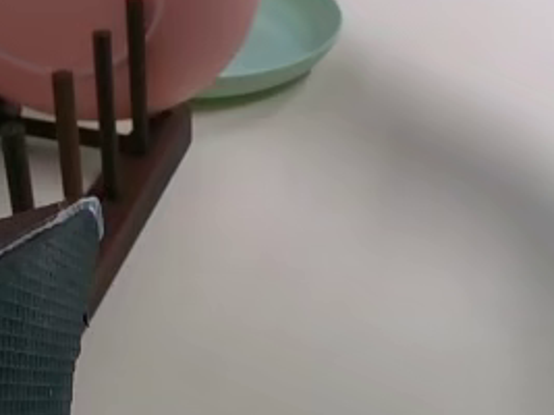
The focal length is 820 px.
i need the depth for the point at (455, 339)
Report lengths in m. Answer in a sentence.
Its depth is about 0.32 metres.

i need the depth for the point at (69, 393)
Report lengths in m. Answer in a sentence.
Its depth is about 0.09 metres.

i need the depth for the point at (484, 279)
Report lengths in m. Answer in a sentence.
Its depth is about 0.35 metres.

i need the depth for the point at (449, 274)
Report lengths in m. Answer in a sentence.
Its depth is about 0.35 metres.

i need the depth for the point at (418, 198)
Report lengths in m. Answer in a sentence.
Its depth is about 0.39 metres.

